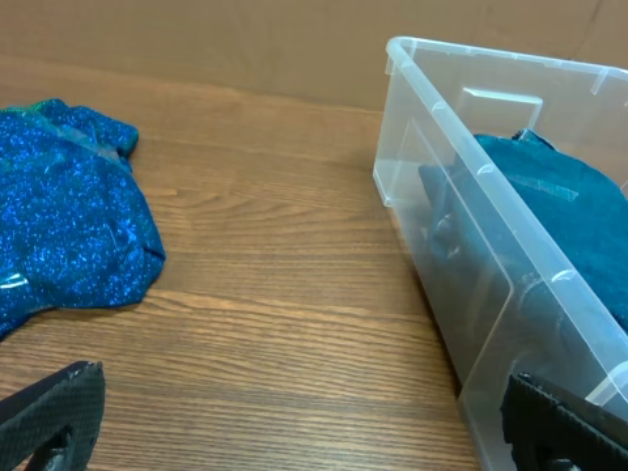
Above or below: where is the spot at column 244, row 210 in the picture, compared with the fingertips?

Above.

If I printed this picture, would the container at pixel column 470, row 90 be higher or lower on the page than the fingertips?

Higher.

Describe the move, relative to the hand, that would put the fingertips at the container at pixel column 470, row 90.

Right: 16.5 cm / up: 1.6 cm / forward: 38.0 cm.

